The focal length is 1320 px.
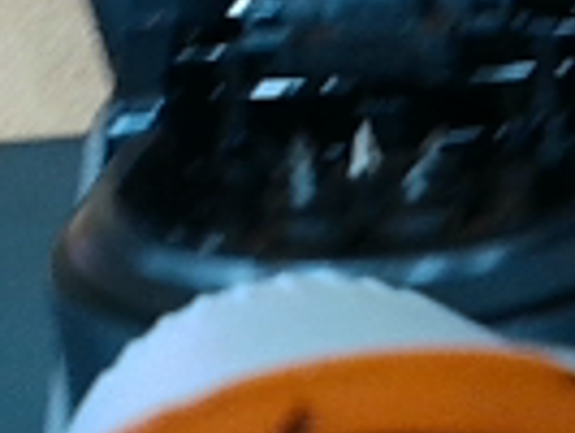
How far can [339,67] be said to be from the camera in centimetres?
25.5

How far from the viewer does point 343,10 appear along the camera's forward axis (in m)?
0.257

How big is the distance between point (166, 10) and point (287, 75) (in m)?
0.030

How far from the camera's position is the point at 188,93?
265mm

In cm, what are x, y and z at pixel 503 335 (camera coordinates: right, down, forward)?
(2.9, 1.6, 17.8)

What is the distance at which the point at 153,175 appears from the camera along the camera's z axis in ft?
0.752

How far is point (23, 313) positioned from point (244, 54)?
1.189 ft

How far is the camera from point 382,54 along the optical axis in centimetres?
25.3

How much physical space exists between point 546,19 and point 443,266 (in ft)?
0.322

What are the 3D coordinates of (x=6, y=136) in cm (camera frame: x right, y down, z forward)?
(-14.6, -4.2, 68.5)

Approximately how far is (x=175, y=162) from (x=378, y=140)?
0.039 meters

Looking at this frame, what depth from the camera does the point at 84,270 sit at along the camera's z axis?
0.661ft

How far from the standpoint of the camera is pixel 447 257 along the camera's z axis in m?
0.185

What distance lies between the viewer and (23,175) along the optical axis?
66.7 cm

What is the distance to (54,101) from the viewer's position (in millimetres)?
665

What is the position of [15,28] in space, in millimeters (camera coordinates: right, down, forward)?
(-131, -90, 632)
